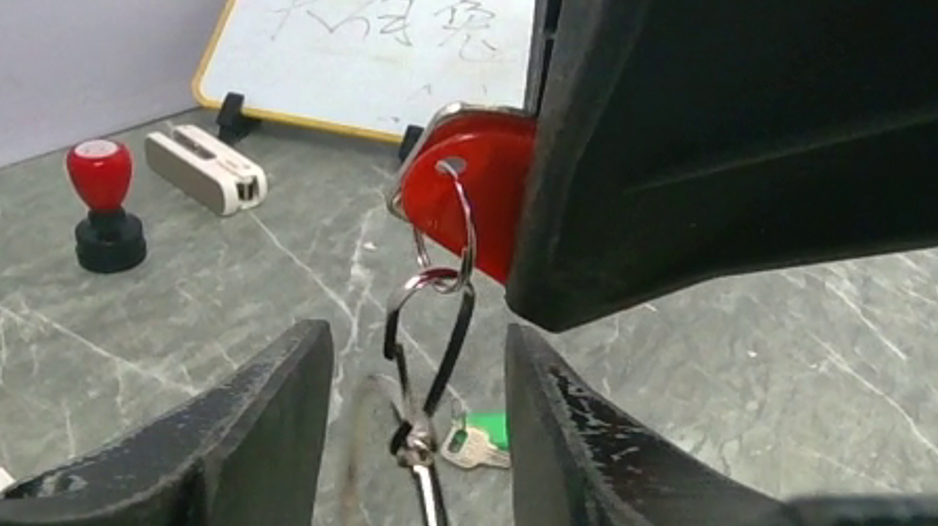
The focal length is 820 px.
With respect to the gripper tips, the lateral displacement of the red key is 3 mm right.
